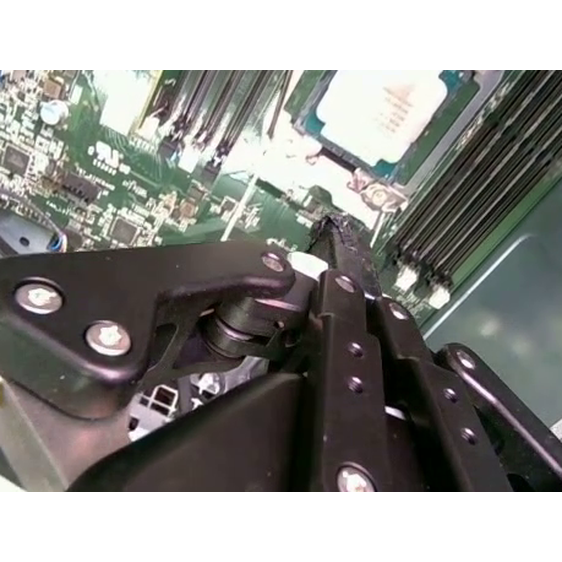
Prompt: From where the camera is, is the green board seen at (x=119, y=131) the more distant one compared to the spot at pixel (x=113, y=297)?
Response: Yes

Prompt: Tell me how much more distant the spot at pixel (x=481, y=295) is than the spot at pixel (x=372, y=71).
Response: I'd say 4.1 cm.

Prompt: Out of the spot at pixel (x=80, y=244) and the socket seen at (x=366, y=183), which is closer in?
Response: The closer one is the socket seen at (x=366, y=183).

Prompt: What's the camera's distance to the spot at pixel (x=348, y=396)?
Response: The spot at pixel (x=348, y=396) sits about 8.1 cm away.

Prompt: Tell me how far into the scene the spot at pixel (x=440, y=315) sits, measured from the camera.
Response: Depth: 25.8 cm.

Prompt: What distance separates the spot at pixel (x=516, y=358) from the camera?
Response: It's about 19.2 cm away.

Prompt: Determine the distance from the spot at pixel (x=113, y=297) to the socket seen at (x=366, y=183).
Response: I get 16.5 cm.

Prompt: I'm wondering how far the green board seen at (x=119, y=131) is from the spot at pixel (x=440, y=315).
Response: Estimated: 18.5 cm.

